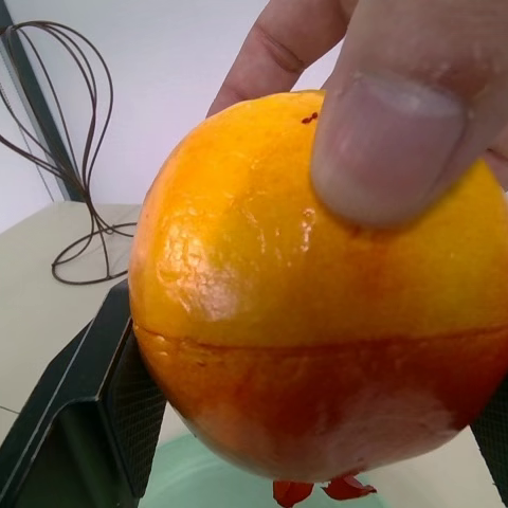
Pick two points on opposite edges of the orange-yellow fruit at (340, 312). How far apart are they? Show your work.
Real size: about 6.0 cm
Edges: (137, 226), (499, 381)
Apparent size = sqrt((499 - 137)^2 + (381 - 226)^2) = 394 px
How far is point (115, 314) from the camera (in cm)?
7.0
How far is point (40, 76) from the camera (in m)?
0.731
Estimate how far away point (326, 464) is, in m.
0.064
